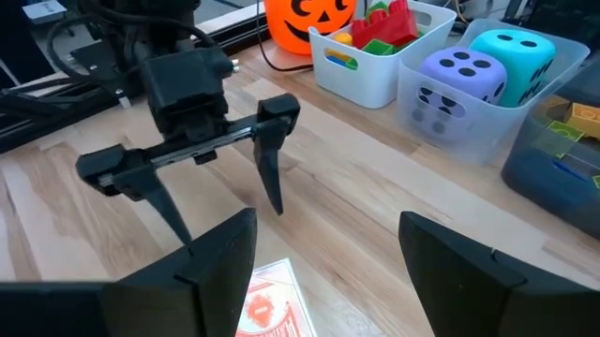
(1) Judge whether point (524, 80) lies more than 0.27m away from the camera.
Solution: Yes
